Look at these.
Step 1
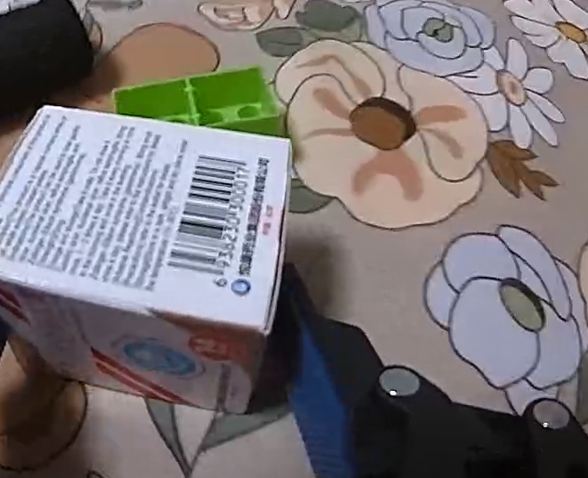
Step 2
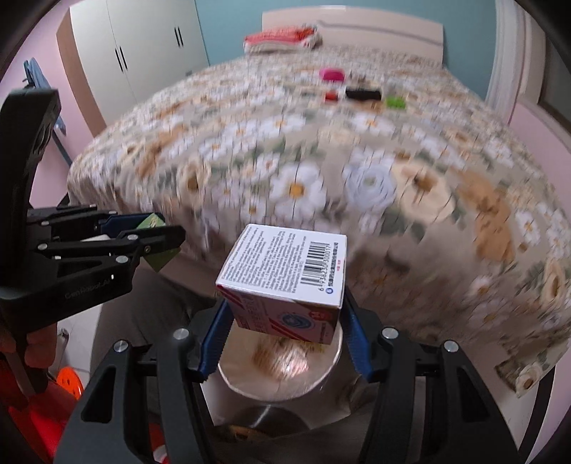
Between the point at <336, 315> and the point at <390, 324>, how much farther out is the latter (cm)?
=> Relative to the point at <336, 315>, the point at <390, 324> is further back by 25.4 centimeters.
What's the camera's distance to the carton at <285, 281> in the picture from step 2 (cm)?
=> The camera sees the carton at <285, 281> in the picture from step 2 at a depth of 8.6 centimeters.
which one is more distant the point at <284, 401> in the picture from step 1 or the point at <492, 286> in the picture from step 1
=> Given the point at <284, 401> in the picture from step 1 and the point at <492, 286> in the picture from step 1, the farther one from the lens is the point at <492, 286> in the picture from step 1.
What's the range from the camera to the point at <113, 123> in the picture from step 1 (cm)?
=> The camera sees the point at <113, 123> in the picture from step 1 at a depth of 10.1 centimeters.
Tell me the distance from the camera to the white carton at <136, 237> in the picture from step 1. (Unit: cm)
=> The white carton at <136, 237> in the picture from step 1 has a depth from the camera of 8.5 centimeters.
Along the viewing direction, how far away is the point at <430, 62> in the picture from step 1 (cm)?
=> The range from the camera to the point at <430, 62> in the picture from step 1 is 18.2 centimeters.
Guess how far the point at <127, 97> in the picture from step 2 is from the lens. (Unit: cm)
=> Along the camera's viewing axis, the point at <127, 97> in the picture from step 2 is 131.3 centimeters out.
